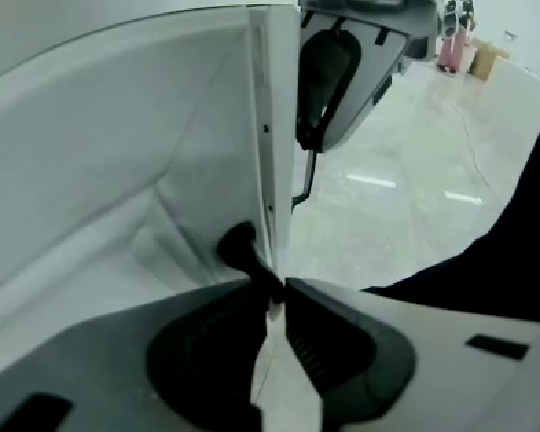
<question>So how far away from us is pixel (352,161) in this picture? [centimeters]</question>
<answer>94.4 cm</answer>
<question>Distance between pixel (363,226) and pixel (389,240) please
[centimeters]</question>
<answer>11.0 cm</answer>
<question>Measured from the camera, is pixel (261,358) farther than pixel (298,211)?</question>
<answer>No</answer>
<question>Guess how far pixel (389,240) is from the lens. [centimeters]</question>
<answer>70.3 cm</answer>
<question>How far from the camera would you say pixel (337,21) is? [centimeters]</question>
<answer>10.2 cm</answer>
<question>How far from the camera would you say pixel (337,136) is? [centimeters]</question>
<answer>13.7 cm</answer>
